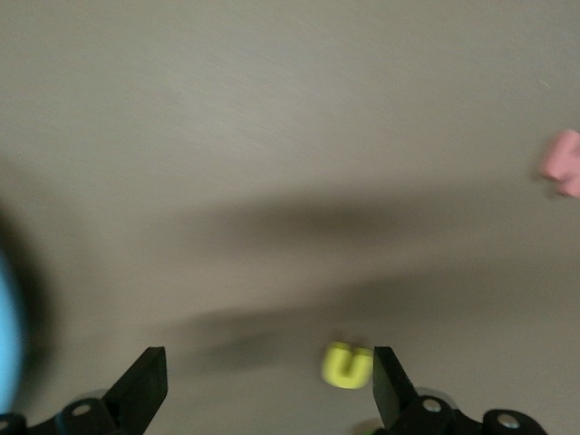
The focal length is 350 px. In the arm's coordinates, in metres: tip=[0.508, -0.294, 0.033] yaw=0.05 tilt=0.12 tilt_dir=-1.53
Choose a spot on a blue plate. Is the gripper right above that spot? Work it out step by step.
Blue plate: pixel (11, 307)
Where the gripper would land: (275, 313)
Gap right in the image ≈ -0.132 m
Gap up in the image ≈ 0.018 m
Image right, in the arm's axes = (cos(yaw), sin(yaw)) = (cos(0.05), sin(0.05)) = (0.999, 0.050)
Image up, in the arm's axes = (-sin(yaw), cos(yaw)) = (-0.050, 0.999)
Move = gap right · image right + gap up · image up = -0.132 · (0.999, 0.050) + 0.018 · (-0.050, 0.999) = (-0.133, 0.011) m
Goal = tip + move = (0.508, -0.294) + (-0.133, 0.011) = (0.375, -0.283) m
Length of the move = √((-0.133)² + 0.011²) = 0.133 m
Lined up (within 0.02 m)? 0.133 ≥ 0.02, so no
